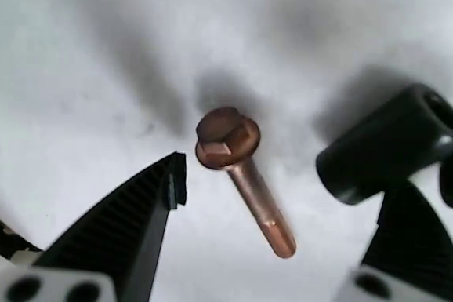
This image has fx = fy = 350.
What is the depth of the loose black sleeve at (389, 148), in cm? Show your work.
Physical span ≈ 1.8 cm
Edge pixels: (366, 116), (409, 175)
Apparent span = √((409 - 366)² + (175 - 116)²) = 73 px
Depth = focal length × physical span / apparent span = 350 × 1.8 / 73 = 8.6 cm
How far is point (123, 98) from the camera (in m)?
0.120
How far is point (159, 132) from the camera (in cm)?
12.6
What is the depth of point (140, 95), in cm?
11.7
